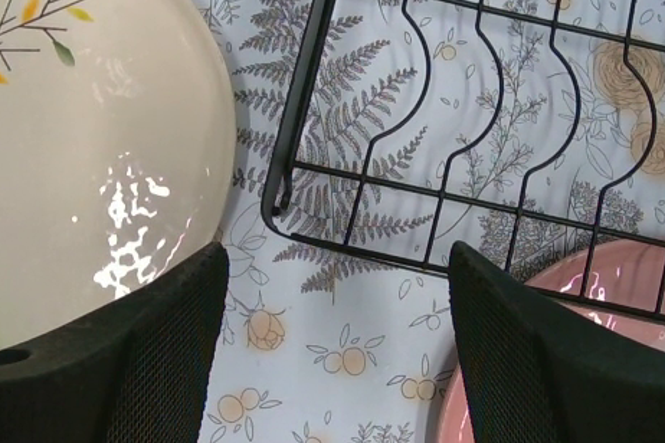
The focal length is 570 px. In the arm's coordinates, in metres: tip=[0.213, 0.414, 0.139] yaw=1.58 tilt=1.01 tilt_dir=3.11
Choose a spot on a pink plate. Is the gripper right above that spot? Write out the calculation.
Pink plate: at (626, 268)
Spot straight below the gripper: (324, 255)
Gap right in the image ≈ 0.142 m
Gap up in the image ≈ -0.006 m
Image right, in the arm's axes = (cos(yaw), sin(yaw)) = (cos(1.58), sin(1.58)) = (-0.009, 1.000)
Image up, in the arm's axes = (-sin(yaw), cos(yaw)) = (-1.000, -0.009)
Move = gap right · image right + gap up · image up = 0.142 · (-0.009, 1.000) + (-0.006) · (-1.000, -0.009) = (0.005, 0.142) m
New position = tip + move = (0.213, 0.414) + (0.005, 0.142) = (0.218, 0.556) m
Distance to move = √(0.005² + 0.142²) = 0.142 m
Lined up (within 0.02 m)? 0.142 ≥ 0.02, so no
